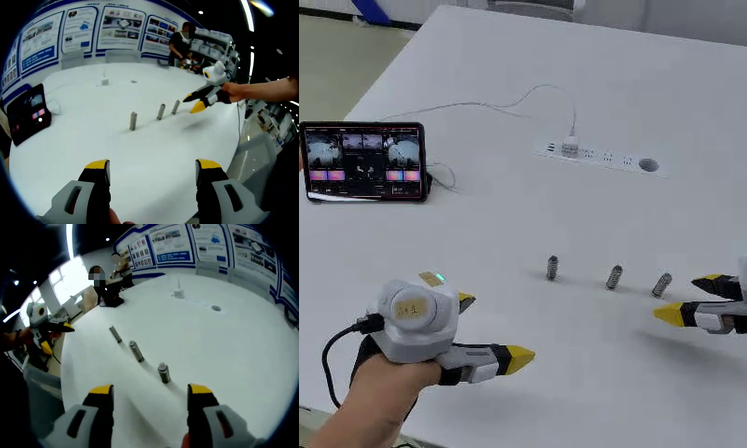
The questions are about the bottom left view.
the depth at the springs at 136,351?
186 millimeters
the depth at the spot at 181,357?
197 millimeters
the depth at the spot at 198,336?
225 millimeters
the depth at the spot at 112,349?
261 millimeters
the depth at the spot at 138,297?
496 millimeters
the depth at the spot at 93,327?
388 millimeters
